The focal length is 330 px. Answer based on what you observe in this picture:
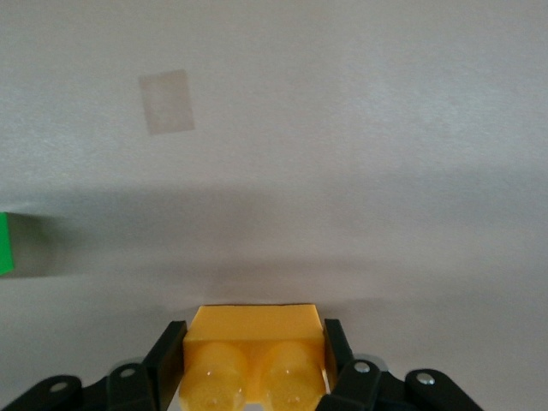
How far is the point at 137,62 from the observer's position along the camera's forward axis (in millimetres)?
162

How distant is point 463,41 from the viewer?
0.547 feet

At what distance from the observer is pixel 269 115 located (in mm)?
167

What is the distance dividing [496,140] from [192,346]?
7.15 inches

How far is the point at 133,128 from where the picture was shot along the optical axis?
166 millimetres

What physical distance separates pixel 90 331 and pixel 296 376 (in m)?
0.119

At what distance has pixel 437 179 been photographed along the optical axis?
0.573 feet

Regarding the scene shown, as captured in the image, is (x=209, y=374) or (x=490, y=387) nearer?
(x=209, y=374)

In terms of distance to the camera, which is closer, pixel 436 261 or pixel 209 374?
pixel 209 374

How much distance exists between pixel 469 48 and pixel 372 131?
6.5 centimetres

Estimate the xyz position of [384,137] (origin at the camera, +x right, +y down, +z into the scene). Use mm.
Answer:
(55, -37, 171)

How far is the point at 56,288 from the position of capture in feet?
0.570

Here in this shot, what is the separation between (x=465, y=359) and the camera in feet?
0.614

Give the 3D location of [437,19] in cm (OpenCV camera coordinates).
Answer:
(8.1, -9.5, 16.5)

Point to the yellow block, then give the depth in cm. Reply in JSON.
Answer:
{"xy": [254, 354], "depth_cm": 14.1}

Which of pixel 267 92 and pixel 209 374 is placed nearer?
pixel 209 374

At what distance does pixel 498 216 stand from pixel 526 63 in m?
0.079

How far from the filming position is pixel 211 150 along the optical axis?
0.553ft
